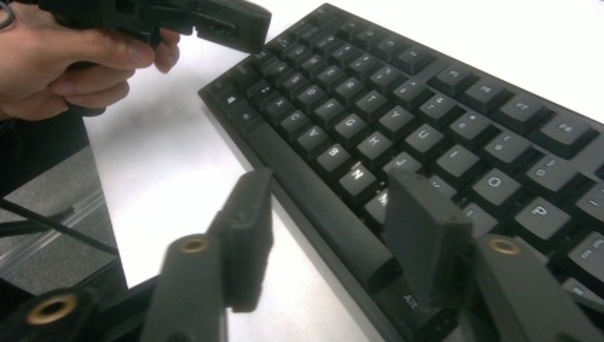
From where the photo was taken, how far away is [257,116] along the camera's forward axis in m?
0.20

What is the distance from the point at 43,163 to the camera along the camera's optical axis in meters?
1.12

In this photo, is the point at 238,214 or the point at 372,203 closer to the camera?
the point at 238,214

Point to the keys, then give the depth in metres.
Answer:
(399, 107), 0.162 metres

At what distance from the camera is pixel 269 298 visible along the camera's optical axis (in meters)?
0.15

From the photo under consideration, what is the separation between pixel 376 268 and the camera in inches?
4.82

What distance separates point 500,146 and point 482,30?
121 mm

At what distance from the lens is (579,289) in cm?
10.0

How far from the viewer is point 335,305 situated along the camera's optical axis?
13.8 cm

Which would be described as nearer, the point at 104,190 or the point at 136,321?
the point at 136,321

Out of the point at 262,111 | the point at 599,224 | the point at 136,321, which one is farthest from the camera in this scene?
the point at 262,111

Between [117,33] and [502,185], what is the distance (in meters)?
0.22

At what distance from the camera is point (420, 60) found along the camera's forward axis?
17.7cm

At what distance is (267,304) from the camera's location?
5.74 inches

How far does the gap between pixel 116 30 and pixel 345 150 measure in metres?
0.15

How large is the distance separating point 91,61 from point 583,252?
0.26 meters

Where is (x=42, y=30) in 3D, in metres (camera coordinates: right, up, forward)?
(-0.147, 0.080, 0.175)

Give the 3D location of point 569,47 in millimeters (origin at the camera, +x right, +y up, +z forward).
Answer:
(159, 73, 183)
